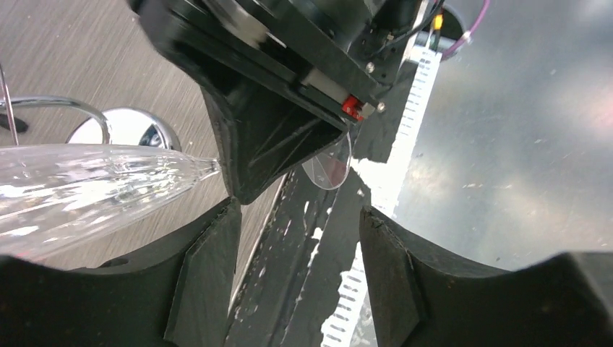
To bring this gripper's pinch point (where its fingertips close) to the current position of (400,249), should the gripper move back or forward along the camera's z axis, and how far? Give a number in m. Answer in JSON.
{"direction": "back", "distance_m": 0.059}

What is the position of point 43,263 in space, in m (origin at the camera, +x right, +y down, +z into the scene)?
(-0.314, 0.106, 0.368)

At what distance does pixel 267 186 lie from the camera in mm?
183

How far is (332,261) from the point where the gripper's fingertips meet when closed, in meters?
0.23

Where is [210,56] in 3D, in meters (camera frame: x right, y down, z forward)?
(-0.031, -0.038, 0.100)

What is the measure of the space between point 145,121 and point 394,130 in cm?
31.1

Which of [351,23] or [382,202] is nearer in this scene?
[351,23]

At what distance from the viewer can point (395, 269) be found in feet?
0.30

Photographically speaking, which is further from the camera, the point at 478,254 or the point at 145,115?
the point at 145,115

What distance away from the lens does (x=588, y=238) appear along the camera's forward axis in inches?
13.93

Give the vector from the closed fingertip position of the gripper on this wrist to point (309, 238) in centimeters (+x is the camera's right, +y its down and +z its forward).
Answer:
(0.6, 5.6, 21.6)

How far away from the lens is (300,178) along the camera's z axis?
38.3 cm

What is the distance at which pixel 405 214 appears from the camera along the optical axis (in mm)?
368

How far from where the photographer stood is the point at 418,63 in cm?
41.2

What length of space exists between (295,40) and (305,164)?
0.960ft

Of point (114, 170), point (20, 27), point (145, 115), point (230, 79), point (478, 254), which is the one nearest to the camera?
point (230, 79)

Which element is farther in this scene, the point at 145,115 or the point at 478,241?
the point at 145,115

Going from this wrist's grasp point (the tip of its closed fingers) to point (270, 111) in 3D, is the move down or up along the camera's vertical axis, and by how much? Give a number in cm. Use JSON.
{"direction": "up", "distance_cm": 4.7}

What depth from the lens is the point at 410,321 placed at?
79 millimetres

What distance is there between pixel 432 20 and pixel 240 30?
430mm

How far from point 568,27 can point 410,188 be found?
319 millimetres

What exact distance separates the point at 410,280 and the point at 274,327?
0.31m

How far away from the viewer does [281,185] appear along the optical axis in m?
0.38

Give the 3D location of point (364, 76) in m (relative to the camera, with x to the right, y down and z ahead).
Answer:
(0.023, -0.039, 0.125)

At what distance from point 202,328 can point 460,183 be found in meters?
0.35

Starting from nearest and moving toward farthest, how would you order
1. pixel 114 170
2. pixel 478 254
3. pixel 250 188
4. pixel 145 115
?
pixel 114 170
pixel 250 188
pixel 478 254
pixel 145 115

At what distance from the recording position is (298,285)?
13.91 inches
